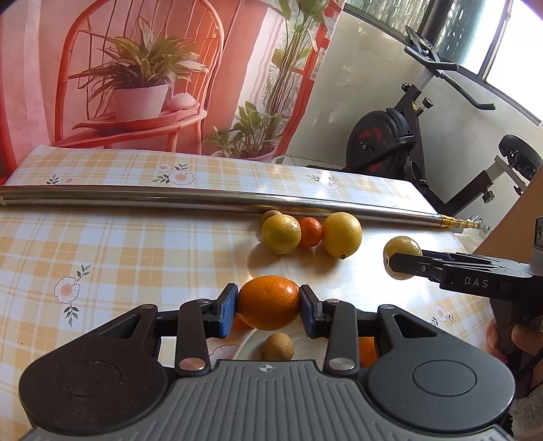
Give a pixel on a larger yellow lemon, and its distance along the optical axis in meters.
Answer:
(342, 235), 0.300 meters

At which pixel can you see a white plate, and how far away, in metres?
(244, 346), 0.188 metres

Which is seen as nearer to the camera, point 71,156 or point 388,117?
point 71,156

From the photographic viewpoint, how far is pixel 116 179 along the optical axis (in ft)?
1.049

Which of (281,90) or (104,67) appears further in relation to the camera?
(281,90)

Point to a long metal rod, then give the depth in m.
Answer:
(170, 197), 0.290 m

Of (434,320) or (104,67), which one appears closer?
(434,320)

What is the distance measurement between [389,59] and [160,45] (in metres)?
1.353

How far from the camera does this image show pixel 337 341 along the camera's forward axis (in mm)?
72

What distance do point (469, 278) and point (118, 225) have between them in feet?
1.172

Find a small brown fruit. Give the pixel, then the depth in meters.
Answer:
(279, 346), 0.195 meters

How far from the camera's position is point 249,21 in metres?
0.502

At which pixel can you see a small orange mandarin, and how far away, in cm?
[311,231], 30.6 cm

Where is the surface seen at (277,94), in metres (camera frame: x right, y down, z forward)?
(0.038, -0.475, 0.801)

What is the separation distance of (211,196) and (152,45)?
40.1cm

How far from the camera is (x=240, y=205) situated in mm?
321

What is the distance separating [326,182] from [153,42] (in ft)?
1.559

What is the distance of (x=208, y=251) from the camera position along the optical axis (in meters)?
0.280

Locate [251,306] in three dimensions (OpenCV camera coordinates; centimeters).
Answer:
(-0.8, 4.1, 13.2)

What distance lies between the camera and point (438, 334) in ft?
0.213

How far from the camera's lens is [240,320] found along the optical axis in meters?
0.217

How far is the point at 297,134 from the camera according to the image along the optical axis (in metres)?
1.432

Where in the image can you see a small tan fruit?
[271,214]
